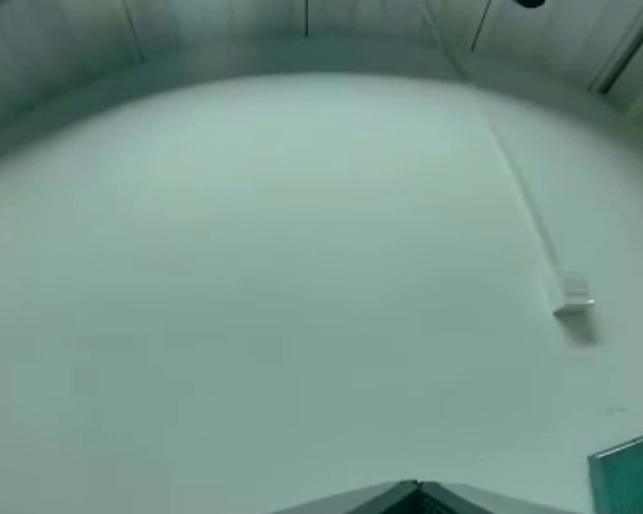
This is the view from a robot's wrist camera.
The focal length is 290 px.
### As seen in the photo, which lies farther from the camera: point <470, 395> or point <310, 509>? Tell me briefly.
Point <470, 395>, I'd say.

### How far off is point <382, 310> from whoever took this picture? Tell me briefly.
0.475 m or so.

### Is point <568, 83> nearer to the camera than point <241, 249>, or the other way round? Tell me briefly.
Point <241, 249>.

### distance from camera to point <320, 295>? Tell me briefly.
About 0.501 m from the camera.

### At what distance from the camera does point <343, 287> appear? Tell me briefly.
0.505 m, roughly.

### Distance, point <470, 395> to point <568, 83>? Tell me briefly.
Close to 1.658 m.

